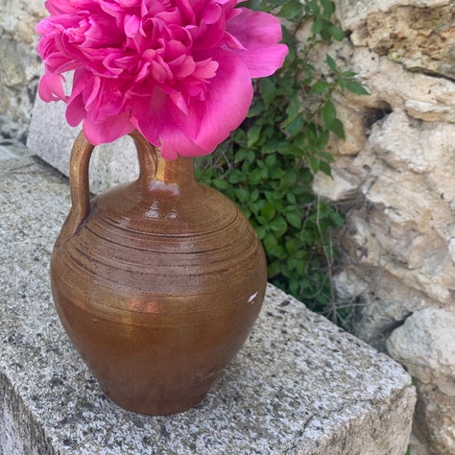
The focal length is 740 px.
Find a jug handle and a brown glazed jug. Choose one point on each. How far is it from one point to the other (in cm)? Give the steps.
Jug handle: at (83, 180), depth ≈ 57.7 cm
Brown glazed jug: at (155, 280), depth ≈ 51.3 cm
Difference across the image ≈ 8.9 cm
Depth difference = 57.7 − 51.3 = 6.4 cm
Straight-line distance = √(difference across the image² + depth difference²) = √(8.9² + 6.4²) = 11.0 cm
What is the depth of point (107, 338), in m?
0.52
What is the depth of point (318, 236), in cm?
82.8
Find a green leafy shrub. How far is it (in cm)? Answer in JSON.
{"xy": [289, 129], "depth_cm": 78.3}
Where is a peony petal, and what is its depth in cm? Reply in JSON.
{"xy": [258, 41], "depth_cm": 52.3}
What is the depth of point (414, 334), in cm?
73.5
